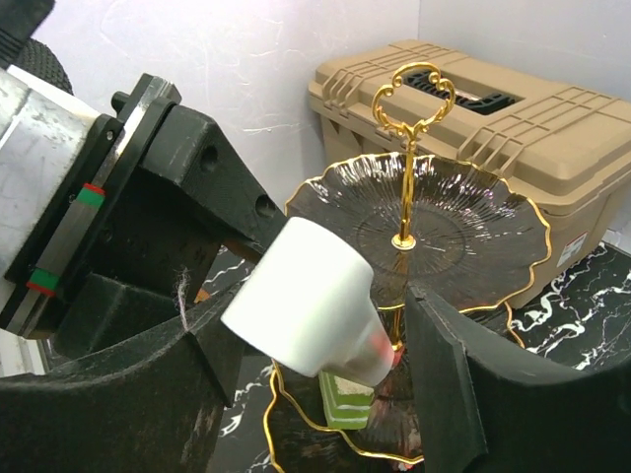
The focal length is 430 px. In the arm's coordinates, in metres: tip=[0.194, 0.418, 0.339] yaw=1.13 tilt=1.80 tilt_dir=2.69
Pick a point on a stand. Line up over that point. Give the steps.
Stand: at (460, 227)
Going straight down, the gripper lands at: (337, 393)
Offset right in the image ≈ 0.084 m
Offset up in the image ≈ 0.134 m
Image right, in the arm's axes = (cos(yaw), sin(yaw)) = (cos(1.13), sin(1.13)) = (0.427, 0.904)
Image up, in the arm's axes = (-sin(yaw), cos(yaw)) = (-0.904, 0.427)
Move = offset right × image right + offset up × image up = 0.084 × (0.427, 0.904) + 0.134 × (-0.904, 0.427) = (-0.085, 0.133) m
Goal = tip + move = (0.194, 0.418) + (-0.085, 0.133) = (0.109, 0.551) m
Distance to move = √((-0.085)² + 0.133²) = 0.158 m
Lined up to begin with (within 0.02 m)? 0.158 ≥ 0.02, so no
